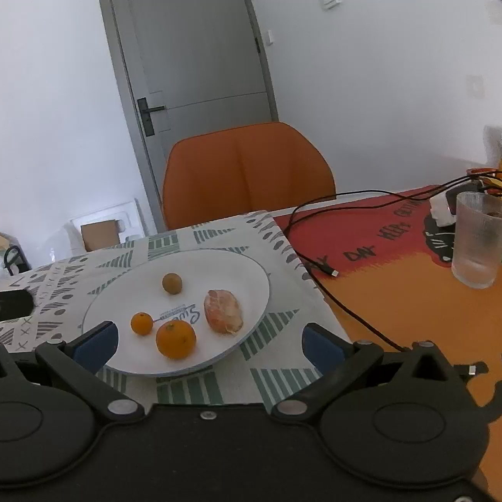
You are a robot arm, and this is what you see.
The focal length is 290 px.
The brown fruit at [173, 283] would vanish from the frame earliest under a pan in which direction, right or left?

right

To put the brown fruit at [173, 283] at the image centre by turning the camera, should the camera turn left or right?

left

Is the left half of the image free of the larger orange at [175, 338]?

no

